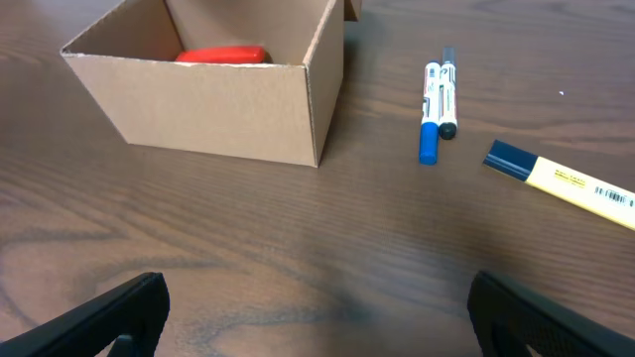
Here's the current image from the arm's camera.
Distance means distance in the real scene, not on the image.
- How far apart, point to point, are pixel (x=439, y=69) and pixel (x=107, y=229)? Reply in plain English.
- Approximately 33.6 cm.
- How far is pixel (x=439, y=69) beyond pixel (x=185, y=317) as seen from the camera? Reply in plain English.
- Pixel (x=439, y=69) sits 12.3 cm further back.
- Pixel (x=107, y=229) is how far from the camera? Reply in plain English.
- Maybe 25.2 cm.
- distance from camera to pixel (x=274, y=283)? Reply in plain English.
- It's roughly 21.6 cm from the lens.
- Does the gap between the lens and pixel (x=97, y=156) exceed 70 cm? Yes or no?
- no
